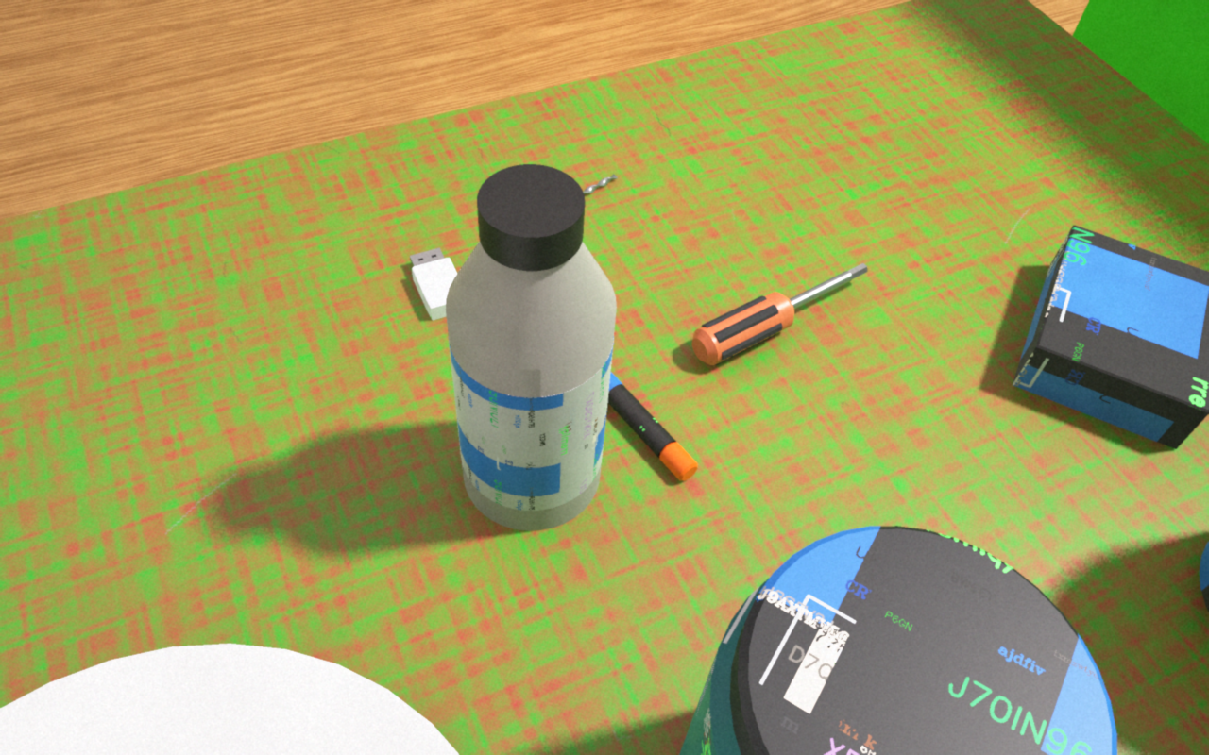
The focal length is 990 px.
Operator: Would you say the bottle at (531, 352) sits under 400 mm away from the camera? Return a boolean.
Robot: true
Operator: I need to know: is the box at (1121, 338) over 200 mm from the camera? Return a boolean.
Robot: true
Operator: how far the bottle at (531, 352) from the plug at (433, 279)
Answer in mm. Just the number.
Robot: 156
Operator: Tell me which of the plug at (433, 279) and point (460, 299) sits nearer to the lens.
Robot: point (460, 299)
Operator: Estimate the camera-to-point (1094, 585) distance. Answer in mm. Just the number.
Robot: 369
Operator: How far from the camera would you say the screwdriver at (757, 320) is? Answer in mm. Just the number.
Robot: 417
